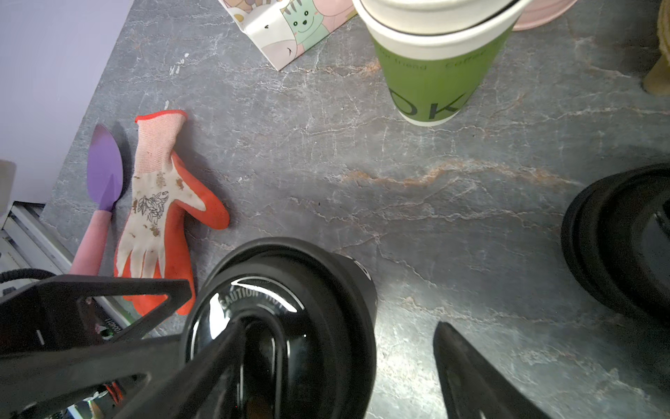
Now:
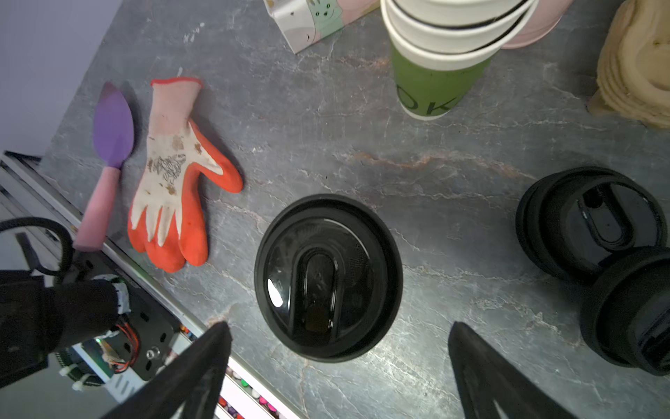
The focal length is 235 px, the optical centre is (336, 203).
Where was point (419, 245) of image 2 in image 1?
[436, 280]
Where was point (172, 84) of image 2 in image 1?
[155, 119]
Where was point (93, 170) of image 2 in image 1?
[88, 214]
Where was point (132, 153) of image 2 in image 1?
[123, 194]
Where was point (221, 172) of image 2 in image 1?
[204, 208]
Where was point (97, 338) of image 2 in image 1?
[88, 400]
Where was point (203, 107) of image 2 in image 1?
[188, 139]
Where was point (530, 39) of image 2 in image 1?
[552, 14]
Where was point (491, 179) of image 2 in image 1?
[521, 190]
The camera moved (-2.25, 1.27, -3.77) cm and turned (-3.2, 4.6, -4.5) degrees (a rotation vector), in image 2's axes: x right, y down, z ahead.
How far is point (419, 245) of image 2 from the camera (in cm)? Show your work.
In image 1: (436, 280)
Lens distortion: small
Without the rotation = (436, 280) rotated by (3.2, -4.6, 4.5) degrees = (407, 270)
Parallax in y = 270 - 245 = 25 px
Pixels from centre = 270 - 203 = 67 px
Depth = (focal length * move down - pixels from centre * move ahead) / parallax = (235 * 1.27 - 67 * (-3.77)) / 25 = (298.45 - (-252.59)) / 25 = 551.04 / 25 = 22.0 cm
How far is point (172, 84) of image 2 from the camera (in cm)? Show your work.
In image 1: (155, 119)
Lens distortion: small, but non-square pixels can throw off triangulation
Depth ~ 29.1 cm
